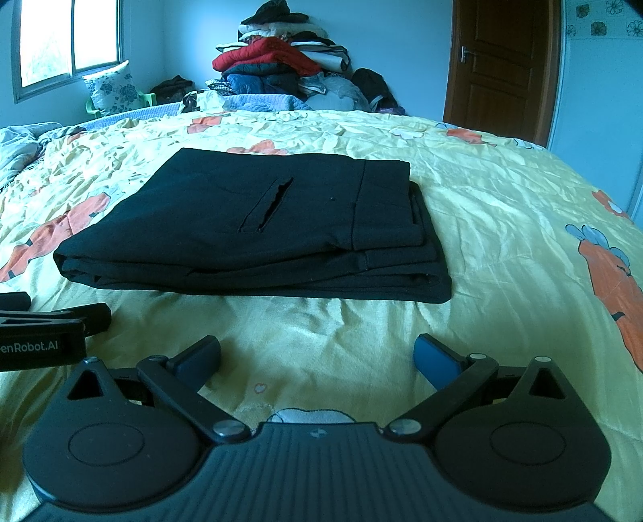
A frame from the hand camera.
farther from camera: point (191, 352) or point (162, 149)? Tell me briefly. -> Looks like point (162, 149).
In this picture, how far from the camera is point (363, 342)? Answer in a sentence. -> The camera is 14.7 cm from point (363, 342).
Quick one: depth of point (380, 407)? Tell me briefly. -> Maybe 11.9 cm.
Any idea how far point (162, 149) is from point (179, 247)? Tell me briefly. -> Close to 37.0 cm.
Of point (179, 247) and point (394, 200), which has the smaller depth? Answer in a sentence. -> The nearer one is point (179, 247).
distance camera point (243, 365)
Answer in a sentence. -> It's about 13.6 cm away.
